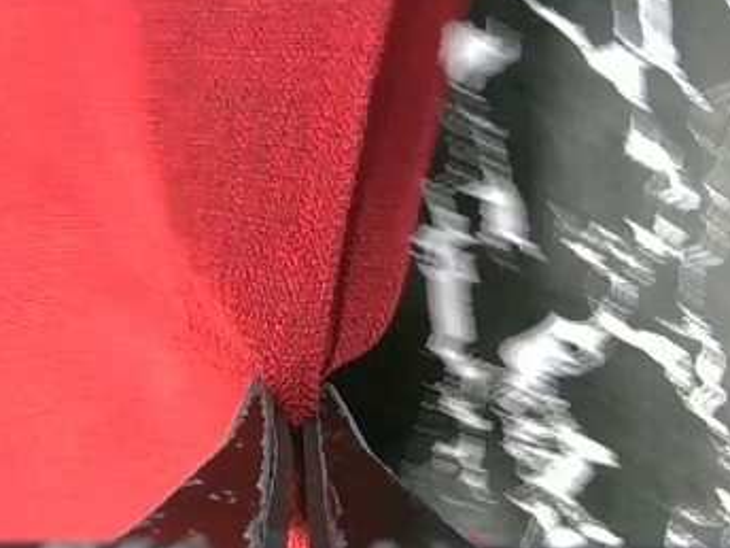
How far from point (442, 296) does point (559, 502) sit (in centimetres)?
6.8

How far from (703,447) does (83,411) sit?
0.17 m

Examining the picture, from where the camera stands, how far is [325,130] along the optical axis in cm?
18.6

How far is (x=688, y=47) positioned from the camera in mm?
195

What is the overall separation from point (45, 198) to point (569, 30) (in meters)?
0.14

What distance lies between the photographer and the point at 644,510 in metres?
0.23

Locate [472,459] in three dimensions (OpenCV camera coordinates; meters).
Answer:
(0.029, 0.051, 0.229)

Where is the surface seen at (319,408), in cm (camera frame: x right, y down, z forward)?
(-0.7, 2.0, 12.5)

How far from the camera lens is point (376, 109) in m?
0.19

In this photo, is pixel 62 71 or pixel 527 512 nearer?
pixel 62 71

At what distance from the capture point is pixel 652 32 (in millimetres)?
194

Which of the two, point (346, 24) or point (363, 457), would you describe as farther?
point (346, 24)

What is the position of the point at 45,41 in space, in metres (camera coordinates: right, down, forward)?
(-0.078, -0.056, 0.198)

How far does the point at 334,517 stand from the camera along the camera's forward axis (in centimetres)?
8.6

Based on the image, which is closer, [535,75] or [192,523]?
[192,523]

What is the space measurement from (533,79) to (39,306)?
14.0cm

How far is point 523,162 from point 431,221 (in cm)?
2.6

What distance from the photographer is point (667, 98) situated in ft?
0.65

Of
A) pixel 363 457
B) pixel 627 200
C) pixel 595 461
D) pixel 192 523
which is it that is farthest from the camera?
pixel 595 461

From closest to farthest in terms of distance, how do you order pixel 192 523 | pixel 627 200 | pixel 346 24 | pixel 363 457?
pixel 192 523 < pixel 363 457 < pixel 346 24 < pixel 627 200

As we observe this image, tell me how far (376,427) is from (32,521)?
0.343 ft

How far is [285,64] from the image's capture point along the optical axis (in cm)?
18.4

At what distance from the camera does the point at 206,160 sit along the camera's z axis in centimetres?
19.0
